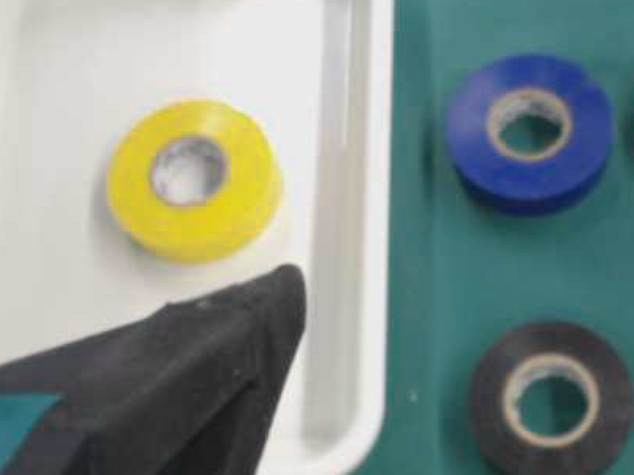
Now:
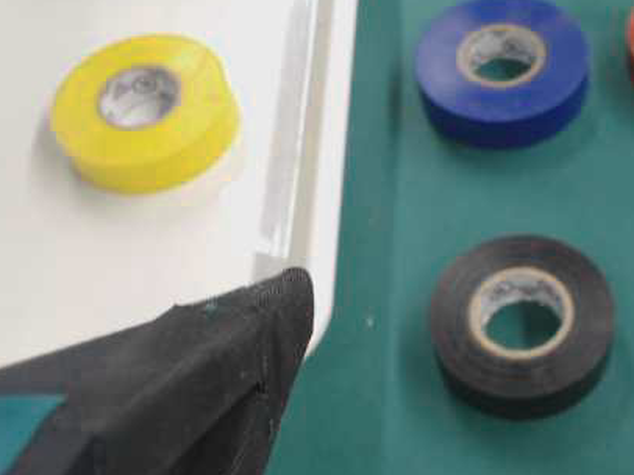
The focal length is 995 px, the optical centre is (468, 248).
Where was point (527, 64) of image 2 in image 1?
[553, 125]
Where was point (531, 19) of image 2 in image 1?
[557, 83]
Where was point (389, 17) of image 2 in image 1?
[419, 69]
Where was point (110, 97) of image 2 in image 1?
[161, 171]
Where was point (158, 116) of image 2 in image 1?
[207, 194]
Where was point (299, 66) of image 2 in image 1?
[335, 123]
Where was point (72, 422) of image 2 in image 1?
on the gripper
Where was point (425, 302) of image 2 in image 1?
[463, 376]
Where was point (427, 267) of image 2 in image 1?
[463, 341]
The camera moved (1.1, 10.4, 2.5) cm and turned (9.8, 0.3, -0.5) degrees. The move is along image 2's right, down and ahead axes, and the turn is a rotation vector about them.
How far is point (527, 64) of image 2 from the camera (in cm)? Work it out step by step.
Same point in image 1: (553, 125)
Lens distortion: small
Corrected for the turn = (553, 125) rotated by (-9.8, -0.3, 0.5) degrees = (548, 297)
Shift in y = 297 - 64 = 233 px
Pixels from centre = 297 - 248 = 49 px
Depth = (focal length × move down - pixels from centre × move ahead) / shift = (995 × 10.4 - 49 × 2.5) / 233 = (10348 - 122.5) / 233 = 10225.5 / 233 = 43.9 cm
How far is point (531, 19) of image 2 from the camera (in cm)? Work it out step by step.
Same point in image 1: (557, 83)
Lens distortion: small
Corrected for the turn = (557, 83) rotated by (-9.8, -0.3, 0.5) degrees = (551, 255)
Shift in y = 255 - 19 = 236 px
Pixels from centre = 255 - 248 = 7 px
Depth = (focal length × move down - pixels from centre × move ahead) / shift = (995 × 10.4 - 7 × 2.5) / 236 = (10348 - 17.5) / 236 = 10330.5 / 236 = 43.8 cm
